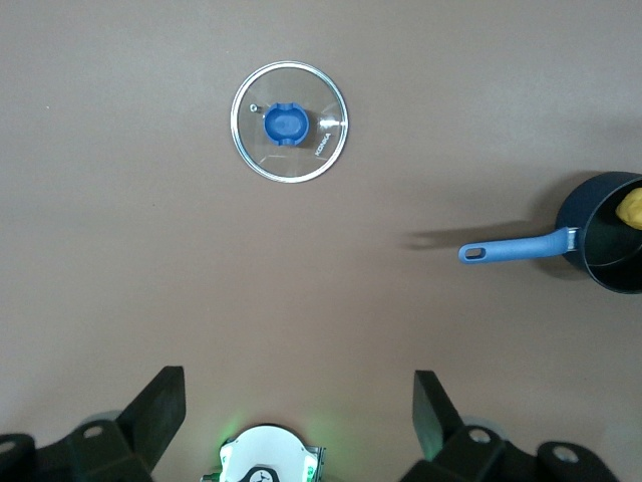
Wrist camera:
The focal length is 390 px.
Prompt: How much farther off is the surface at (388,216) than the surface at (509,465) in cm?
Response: 51.5 cm

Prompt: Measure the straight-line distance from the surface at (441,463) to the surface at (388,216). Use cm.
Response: 53.8 cm

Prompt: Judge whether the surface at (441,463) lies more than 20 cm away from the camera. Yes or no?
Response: no

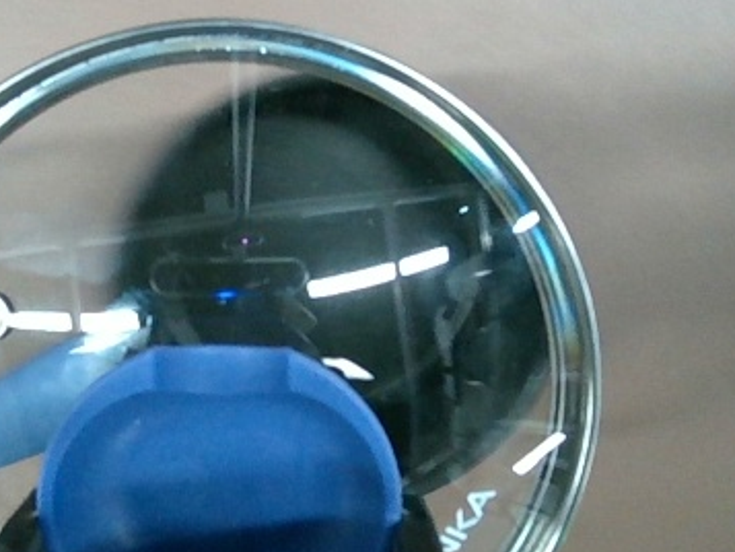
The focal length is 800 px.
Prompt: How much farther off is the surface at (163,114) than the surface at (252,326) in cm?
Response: 12.4 cm

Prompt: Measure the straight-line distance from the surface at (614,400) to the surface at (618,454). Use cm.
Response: 2.9 cm

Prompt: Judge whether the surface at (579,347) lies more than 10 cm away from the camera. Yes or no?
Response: yes

